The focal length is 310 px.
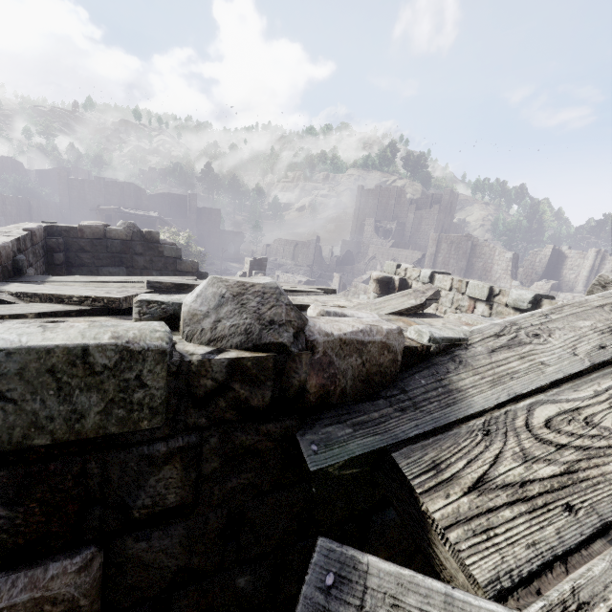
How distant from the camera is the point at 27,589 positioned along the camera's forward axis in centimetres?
104

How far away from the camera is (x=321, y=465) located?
1.31m

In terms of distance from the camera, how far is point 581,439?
57.9 inches

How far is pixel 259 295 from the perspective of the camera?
1.43m

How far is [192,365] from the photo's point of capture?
1.19 metres

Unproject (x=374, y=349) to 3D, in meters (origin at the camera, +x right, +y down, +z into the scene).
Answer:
(0.36, 0.23, 1.62)

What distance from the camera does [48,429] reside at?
98 centimetres

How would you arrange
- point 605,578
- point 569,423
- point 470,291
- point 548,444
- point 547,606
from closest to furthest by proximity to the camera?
point 547,606 → point 605,578 → point 548,444 → point 569,423 → point 470,291

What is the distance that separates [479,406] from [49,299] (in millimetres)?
4656

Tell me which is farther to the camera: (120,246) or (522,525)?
(120,246)

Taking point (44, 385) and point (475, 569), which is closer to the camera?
point (44, 385)

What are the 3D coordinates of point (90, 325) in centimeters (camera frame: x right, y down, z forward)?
(-77, 7, 109)

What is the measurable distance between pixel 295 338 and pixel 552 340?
1.86 meters

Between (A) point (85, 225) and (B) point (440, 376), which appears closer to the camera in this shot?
(B) point (440, 376)

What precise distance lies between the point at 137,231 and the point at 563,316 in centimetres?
1054

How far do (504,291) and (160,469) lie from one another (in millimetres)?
7287

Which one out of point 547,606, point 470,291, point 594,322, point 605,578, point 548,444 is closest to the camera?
point 547,606

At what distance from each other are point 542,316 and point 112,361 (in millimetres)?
2789

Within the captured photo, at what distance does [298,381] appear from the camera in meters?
1.45

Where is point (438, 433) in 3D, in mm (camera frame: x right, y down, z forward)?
(640, 617, 1479)

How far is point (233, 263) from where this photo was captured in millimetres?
66438

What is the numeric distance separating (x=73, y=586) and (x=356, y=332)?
1470mm

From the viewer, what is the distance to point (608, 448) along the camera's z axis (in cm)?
143
